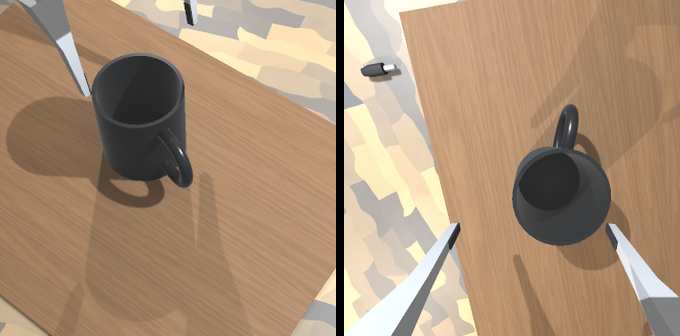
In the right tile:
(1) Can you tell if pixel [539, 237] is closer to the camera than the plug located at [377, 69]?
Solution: Yes
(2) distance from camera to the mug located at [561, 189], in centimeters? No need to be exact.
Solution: 23 centimeters
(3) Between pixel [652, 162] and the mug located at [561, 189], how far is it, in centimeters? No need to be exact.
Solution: 10 centimeters
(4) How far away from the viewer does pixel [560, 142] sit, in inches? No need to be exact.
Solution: 8 inches
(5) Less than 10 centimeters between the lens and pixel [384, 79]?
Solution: No
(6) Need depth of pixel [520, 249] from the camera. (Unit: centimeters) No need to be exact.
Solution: 25 centimeters
